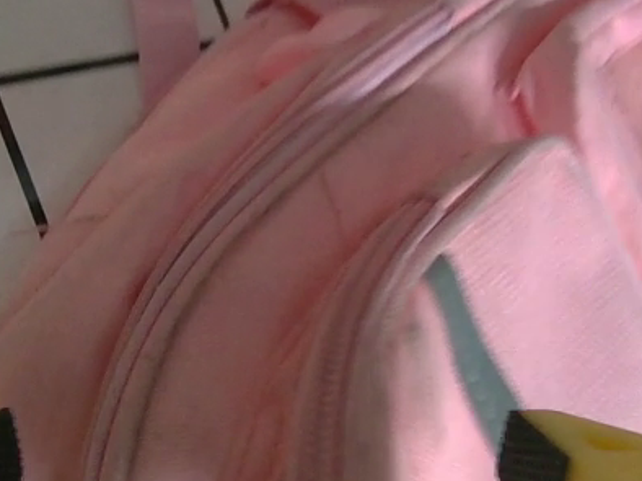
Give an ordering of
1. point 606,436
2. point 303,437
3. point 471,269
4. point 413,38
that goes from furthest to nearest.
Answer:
1. point 413,38
2. point 471,269
3. point 303,437
4. point 606,436

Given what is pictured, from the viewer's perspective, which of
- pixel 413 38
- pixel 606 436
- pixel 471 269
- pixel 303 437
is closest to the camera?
pixel 606 436

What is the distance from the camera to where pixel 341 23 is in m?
0.196

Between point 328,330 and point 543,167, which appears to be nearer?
point 328,330

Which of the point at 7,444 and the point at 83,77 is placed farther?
the point at 83,77

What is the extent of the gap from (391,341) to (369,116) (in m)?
0.070

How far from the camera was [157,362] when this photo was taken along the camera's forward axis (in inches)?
4.68

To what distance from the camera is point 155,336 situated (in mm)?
120

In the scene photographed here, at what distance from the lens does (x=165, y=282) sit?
12.4 cm

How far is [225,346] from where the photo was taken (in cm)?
12.4

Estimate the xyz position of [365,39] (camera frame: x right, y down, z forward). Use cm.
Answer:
(1.2, -5.6, 18.1)

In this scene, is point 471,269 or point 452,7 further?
point 452,7

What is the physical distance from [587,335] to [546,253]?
0.082 ft

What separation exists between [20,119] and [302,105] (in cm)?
9.4

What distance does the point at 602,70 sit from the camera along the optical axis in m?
0.236

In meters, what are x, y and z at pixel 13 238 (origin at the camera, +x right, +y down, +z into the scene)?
(-0.091, 0.000, 0.183)

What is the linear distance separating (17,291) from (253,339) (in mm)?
88

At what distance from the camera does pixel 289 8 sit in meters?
0.217

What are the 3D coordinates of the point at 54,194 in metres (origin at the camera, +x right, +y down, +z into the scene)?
(-0.083, -0.014, 0.193)

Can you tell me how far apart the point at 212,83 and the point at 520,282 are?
0.112 meters

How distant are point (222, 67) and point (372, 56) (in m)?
0.057

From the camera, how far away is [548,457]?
0.086 m

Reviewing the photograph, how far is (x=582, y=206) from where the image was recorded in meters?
0.180
